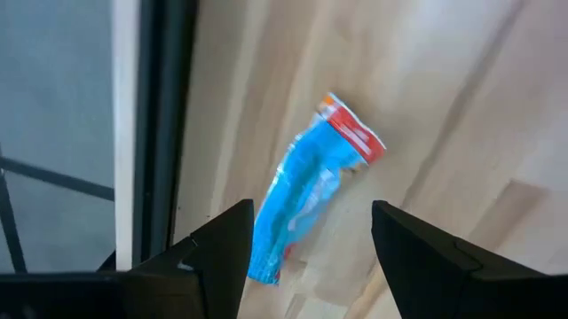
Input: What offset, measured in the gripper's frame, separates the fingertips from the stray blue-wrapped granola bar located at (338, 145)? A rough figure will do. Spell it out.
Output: right by one centimetre; up by two centimetres; forward by four centimetres
